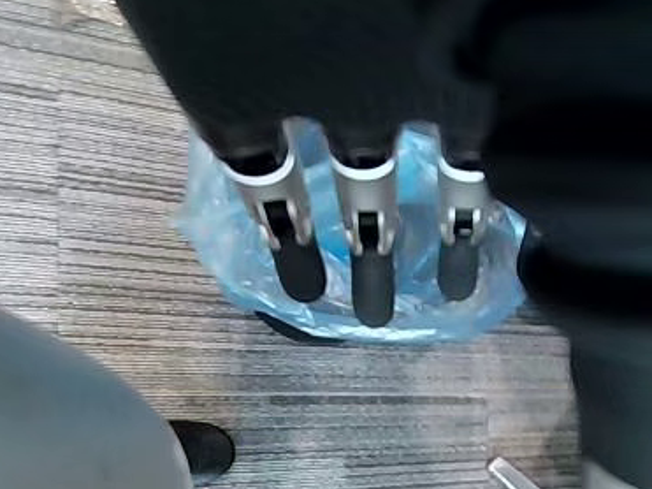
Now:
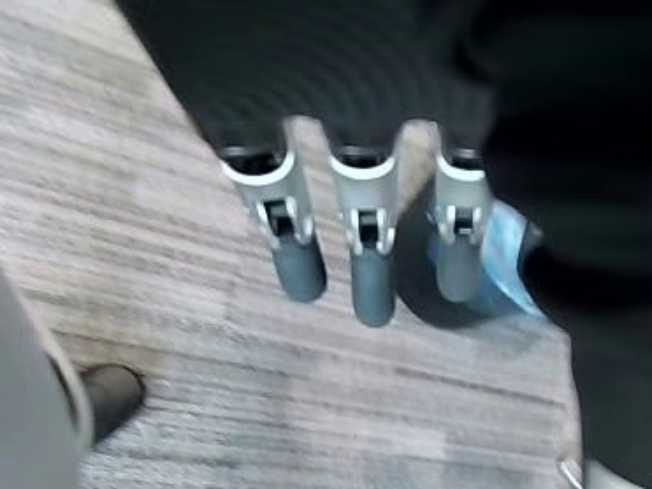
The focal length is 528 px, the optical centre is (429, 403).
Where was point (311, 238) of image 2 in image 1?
on the gripper
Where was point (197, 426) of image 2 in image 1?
out of view
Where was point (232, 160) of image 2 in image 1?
on the gripper
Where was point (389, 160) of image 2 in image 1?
on the gripper
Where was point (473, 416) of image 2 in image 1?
[374, 432]
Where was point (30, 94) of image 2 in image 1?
out of view
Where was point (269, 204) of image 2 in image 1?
on the gripper
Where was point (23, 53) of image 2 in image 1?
out of view
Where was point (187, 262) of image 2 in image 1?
out of view
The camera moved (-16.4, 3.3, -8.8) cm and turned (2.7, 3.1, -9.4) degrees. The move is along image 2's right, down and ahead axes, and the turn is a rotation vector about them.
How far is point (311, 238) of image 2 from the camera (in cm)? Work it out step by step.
Same point in image 1: it moves with the camera, so can't triangulate
Depth by eye ≈ 14.7 cm
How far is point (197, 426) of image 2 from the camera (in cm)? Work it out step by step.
Same point in image 1: out of view, so can't triangulate
Depth by eye ≈ 56.0 cm
